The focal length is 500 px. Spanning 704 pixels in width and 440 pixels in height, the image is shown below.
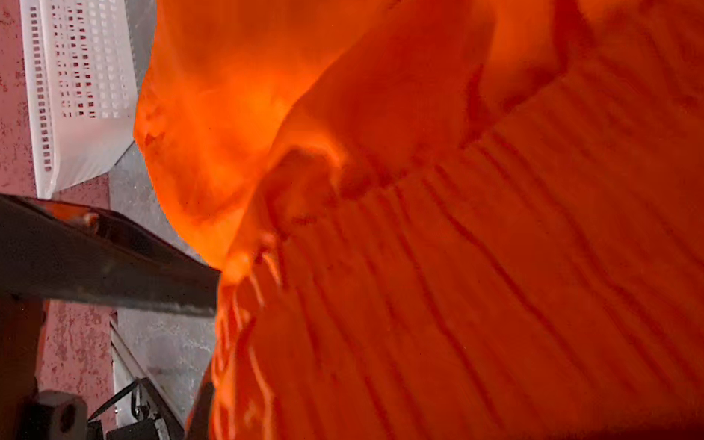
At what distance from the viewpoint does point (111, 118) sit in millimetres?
495

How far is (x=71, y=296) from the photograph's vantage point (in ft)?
0.353

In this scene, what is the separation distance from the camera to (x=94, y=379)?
31.56 inches

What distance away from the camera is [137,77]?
1.720 feet

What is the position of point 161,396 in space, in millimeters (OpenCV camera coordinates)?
(-224, 191, 593)

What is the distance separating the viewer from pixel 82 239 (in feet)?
0.354

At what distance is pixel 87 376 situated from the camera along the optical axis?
2.599 ft

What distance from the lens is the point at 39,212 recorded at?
0.353 feet

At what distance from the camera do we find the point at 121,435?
510 millimetres

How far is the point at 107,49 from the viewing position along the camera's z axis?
0.509 meters

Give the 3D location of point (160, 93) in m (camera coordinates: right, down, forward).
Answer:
(-0.118, -0.072, 0.289)
